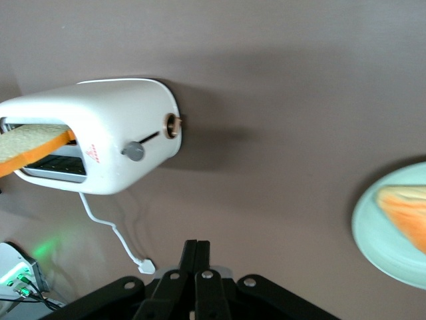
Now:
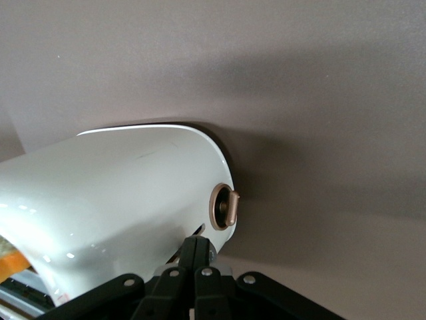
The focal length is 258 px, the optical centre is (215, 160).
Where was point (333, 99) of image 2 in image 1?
[231, 69]
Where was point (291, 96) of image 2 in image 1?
[210, 65]
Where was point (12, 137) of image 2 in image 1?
[13, 86]
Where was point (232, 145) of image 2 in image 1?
[179, 93]
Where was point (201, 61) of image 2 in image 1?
[162, 41]
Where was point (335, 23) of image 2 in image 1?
[230, 29]
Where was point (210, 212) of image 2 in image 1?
[163, 127]
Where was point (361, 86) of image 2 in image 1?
[242, 62]
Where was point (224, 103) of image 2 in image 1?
[175, 67]
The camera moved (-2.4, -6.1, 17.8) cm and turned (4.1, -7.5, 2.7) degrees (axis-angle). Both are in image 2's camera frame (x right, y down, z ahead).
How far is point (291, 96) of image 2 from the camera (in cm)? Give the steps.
Match in image 1: (210, 65)
Lens distortion: small
Without the rotation = (210, 65) rotated by (-4.1, 7.5, -2.7) degrees = (240, 85)
Disparity in x = 240 - 291 = -51 px
Pixels from centre = 240 - 215 = 25 px
Depth = (focal length * move right - pixels from centre * move ahead) / disparity = (258 * (-2.4) - 25 * 17.8) / (-51) = (-619.2 - 445) / (-51) = -1064.2 / (-51) = 20.9 cm
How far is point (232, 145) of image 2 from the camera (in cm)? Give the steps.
Match in image 1: (179, 93)
Lens distortion: small
Without the rotation = (179, 93) rotated by (-4.1, 7.5, -2.7) degrees = (211, 114)
Disparity in y = 114 - 145 = -31 px
Pixels from centre = 114 - 160 = -46 px
Depth = (focal length * move down - pixels from centre * move ahead) / disparity = (258 * (-6.1) - (-46) * 17.8) / (-31) = (-1573.8 - (-818.8)) / (-31) = -755 / (-31) = 24.4 cm
